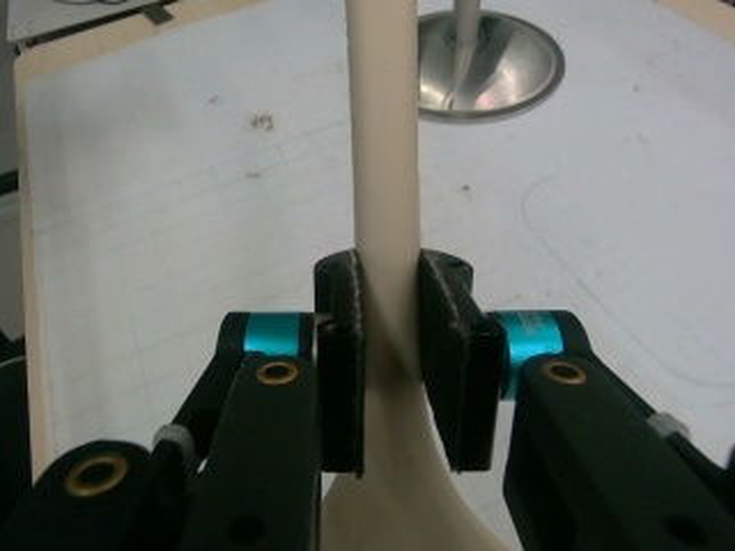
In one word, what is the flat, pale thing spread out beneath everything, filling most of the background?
Table
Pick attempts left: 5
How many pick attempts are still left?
There are 5 pick attempts left.
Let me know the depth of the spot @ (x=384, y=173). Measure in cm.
Approximately 8.9 cm.
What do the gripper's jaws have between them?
A beige utensil-like object
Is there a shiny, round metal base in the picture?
Yes, there is.
